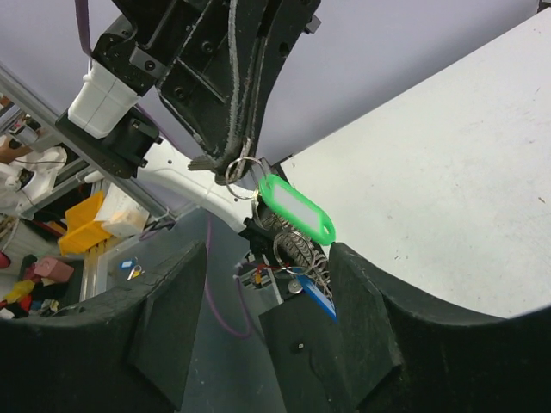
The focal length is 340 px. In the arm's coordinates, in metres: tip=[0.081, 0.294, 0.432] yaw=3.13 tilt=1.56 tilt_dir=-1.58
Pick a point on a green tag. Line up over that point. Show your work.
Green tag: pixel (297, 206)
Where the gripper would land: (409, 405)
Error right in the image ≈ 0.016 m (measured parallel to the ground, though from here the point appears left of the landing spot)
Error up in the image ≈ 0.017 m
Image right, in the arm's axes = (cos(yaw), sin(yaw)) = (cos(3.13), sin(3.13)) = (-1.000, 0.012)
Image up, in the arm's axes = (-sin(yaw), cos(yaw)) = (-0.012, -1.000)
Move = error right * image right + error up * image up = 0.016 * (-1.000, 0.012) + 0.017 * (-0.012, -1.000) = (-0.016, -0.017) m
Goal = tip + move = (0.081, 0.294) + (-0.016, -0.017) = (0.065, 0.277) m
Distance to move = sqrt((-0.016)^2 + (-0.017)^2) = 0.023 m
Lined up before the move (within 0.02 m)? 0.023 >= 0.02, so no
